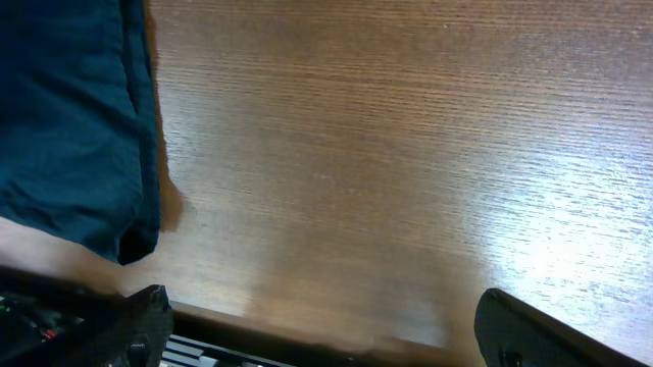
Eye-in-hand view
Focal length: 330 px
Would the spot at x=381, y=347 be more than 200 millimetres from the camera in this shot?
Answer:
Yes
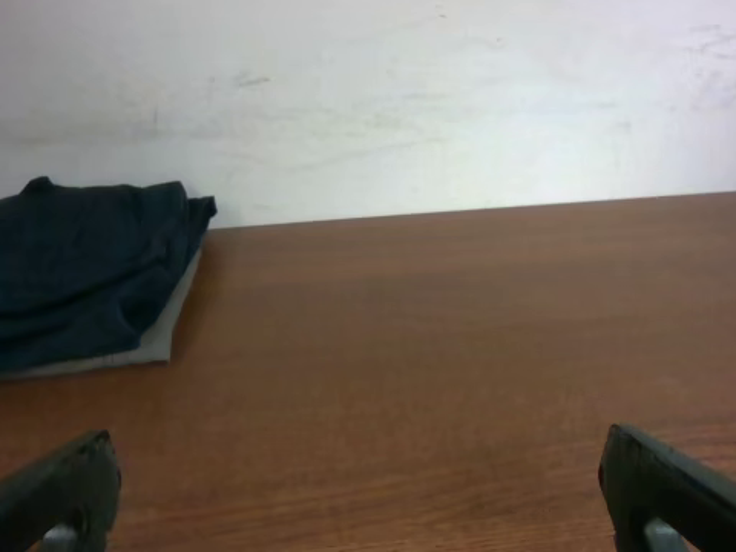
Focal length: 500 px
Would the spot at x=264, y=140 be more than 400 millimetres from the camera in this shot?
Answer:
Yes
